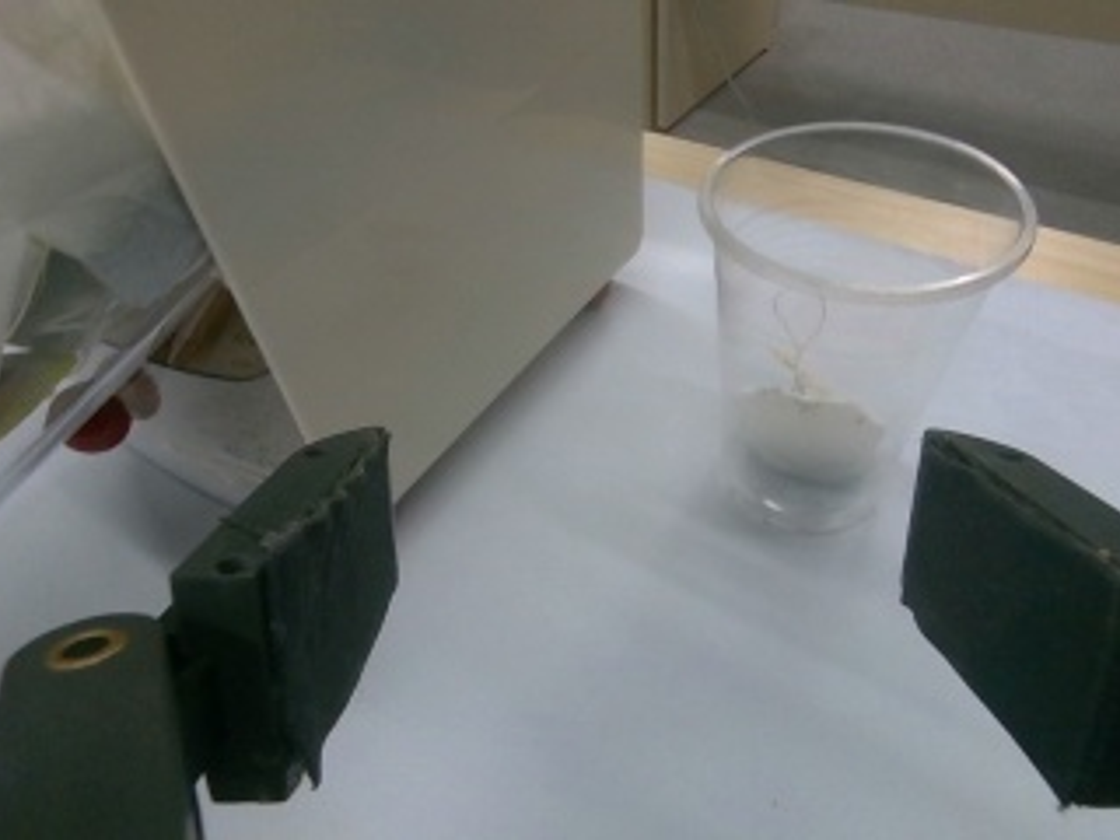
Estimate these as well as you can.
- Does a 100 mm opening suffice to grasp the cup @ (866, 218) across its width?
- yep
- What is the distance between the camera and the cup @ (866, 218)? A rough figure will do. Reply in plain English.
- Close to 200 mm.
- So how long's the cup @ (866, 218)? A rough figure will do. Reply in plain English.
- I make the cup @ (866, 218) about 95 mm.
